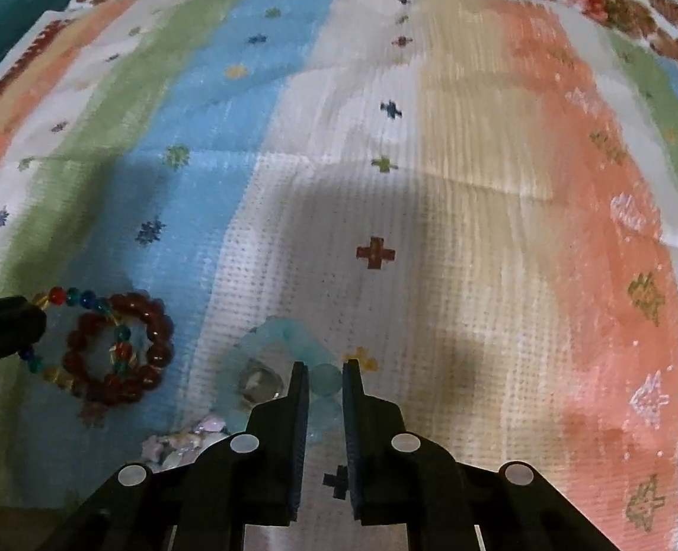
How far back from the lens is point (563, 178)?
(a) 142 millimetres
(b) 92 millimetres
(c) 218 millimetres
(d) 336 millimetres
c

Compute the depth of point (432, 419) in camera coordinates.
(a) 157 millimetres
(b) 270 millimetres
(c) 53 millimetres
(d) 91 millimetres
a

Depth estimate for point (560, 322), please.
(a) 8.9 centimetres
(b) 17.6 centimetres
b

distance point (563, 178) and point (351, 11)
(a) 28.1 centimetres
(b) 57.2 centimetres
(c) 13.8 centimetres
a

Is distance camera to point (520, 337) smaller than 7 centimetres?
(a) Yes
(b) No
b

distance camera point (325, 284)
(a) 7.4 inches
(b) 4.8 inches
a

